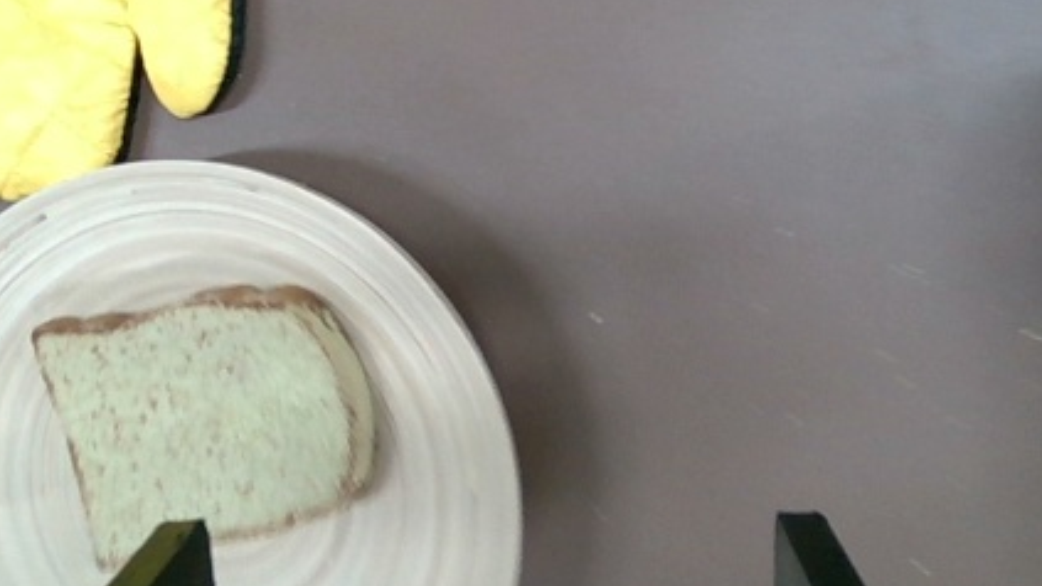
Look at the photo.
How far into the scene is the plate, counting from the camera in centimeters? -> 42
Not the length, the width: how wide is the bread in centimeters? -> 14
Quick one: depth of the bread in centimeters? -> 41
